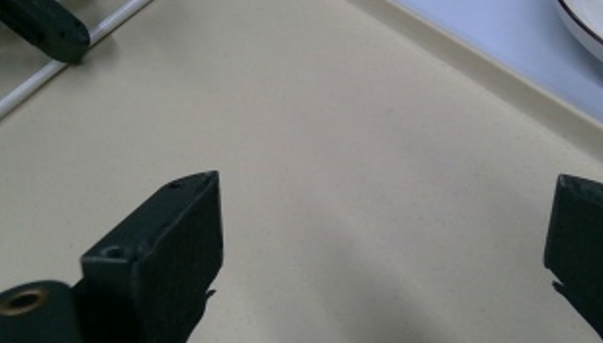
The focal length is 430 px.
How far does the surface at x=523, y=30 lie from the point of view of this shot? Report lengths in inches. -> It's roughly 8 in from the lens.
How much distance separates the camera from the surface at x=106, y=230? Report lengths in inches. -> 8 in.
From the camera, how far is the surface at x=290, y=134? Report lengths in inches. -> Roughly 8 in from the viewpoint.
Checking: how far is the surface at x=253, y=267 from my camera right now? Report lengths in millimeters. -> Roughly 169 mm from the viewpoint.
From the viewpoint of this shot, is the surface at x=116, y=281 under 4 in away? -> Yes.
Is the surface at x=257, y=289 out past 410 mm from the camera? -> No.
